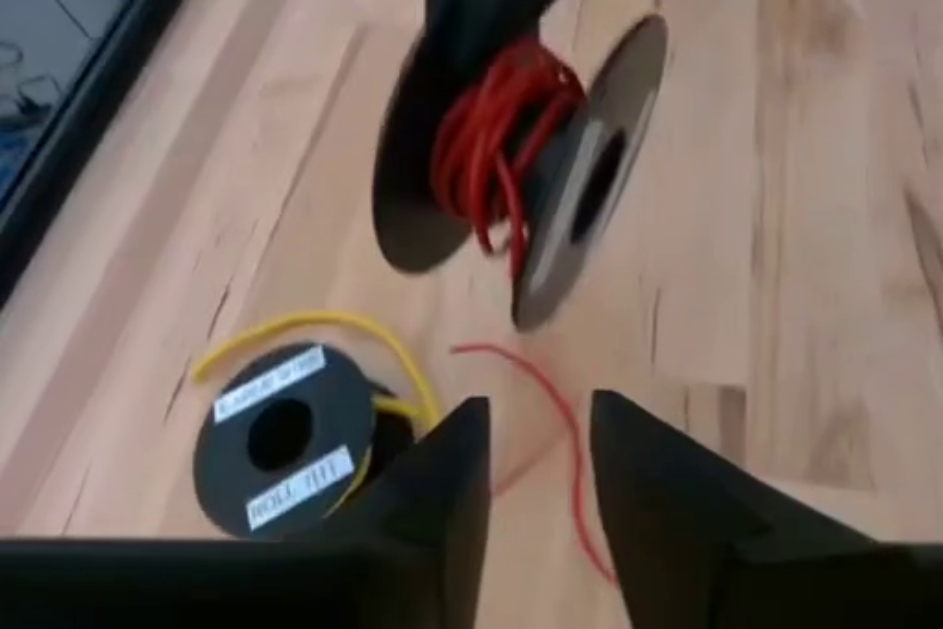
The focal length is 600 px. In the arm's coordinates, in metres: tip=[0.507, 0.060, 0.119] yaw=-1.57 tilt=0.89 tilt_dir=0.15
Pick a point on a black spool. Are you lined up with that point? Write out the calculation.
Black spool: pixel (516, 154)
Where the gripper would land if lowered vertically: (584, 533)
Error right in the picture ≈ -0.001 m
Error up in the picture ≈ 0.045 m
Picture right, in the arm's axes = (cos(yaw), sin(yaw)) = (cos(-1.57), sin(-1.57)) = (0.001, -1.000)
Picture up, in the arm's axes = (-sin(yaw), cos(yaw)) = (1.000, 0.001)
Move = error right × picture right + error up × picture up = -0.001 × (0.001, -1.000) + 0.045 × (1.000, 0.001) = (0.045, 0.001) m
Goal = tip + move = (0.507, 0.060) + (0.045, 0.001) = (0.552, 0.061) m
Distance to move = √(0.045² + 0.001²) = 0.045 m
Lined up (within 0.02 m)? 0.045 ≥ 0.02, so no
